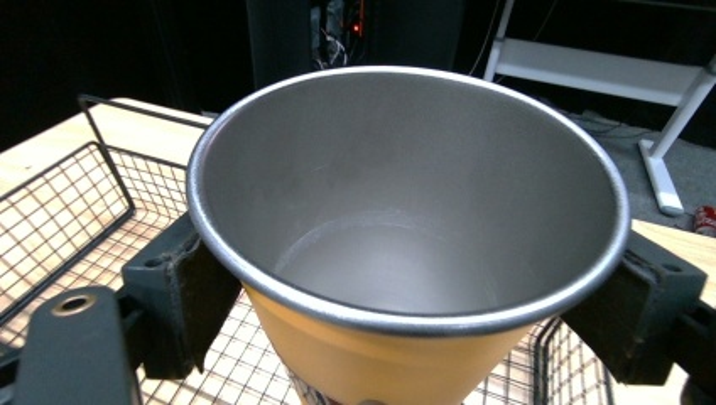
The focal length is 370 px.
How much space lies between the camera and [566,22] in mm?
1565

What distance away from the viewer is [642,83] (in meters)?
1.411

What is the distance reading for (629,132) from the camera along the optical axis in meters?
1.707

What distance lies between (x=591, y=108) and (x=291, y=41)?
1491 millimetres

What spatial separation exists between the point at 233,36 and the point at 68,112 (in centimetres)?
63.0

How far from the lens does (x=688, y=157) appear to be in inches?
61.47

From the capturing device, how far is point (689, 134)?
164.8cm

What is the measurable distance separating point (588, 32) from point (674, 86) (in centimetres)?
39.9

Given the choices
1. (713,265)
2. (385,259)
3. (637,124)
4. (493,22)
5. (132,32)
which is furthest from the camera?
(637,124)

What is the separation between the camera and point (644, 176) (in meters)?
1.464

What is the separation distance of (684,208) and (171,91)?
189.3cm

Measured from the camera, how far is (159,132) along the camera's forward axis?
0.446 meters

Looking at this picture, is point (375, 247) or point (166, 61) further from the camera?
point (166, 61)

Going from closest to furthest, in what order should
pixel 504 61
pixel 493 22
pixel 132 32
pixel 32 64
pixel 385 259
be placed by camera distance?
1. pixel 385 259
2. pixel 32 64
3. pixel 132 32
4. pixel 504 61
5. pixel 493 22

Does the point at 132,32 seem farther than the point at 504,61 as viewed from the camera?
No

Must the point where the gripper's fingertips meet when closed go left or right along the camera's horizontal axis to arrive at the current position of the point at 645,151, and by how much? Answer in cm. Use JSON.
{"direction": "right", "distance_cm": 121.4}

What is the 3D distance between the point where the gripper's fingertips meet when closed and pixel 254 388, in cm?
17.6

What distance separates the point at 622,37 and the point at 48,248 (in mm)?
1974

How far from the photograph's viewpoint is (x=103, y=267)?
0.296m

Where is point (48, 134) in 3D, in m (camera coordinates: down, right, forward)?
(-0.082, -0.372, 0.438)

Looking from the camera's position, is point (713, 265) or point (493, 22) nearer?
point (713, 265)

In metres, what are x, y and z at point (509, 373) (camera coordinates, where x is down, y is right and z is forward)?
(0.113, 0.100, 0.239)

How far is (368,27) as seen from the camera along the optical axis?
65.28 inches

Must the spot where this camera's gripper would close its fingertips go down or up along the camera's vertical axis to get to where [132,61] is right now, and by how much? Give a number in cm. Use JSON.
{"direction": "up", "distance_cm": 46.0}

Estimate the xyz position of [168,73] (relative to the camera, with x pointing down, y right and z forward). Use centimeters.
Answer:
(-44.1, -64.7, 124.8)

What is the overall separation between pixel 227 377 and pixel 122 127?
36.5 cm

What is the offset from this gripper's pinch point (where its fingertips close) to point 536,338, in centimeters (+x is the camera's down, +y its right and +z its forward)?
(9.0, 11.7, 14.5)
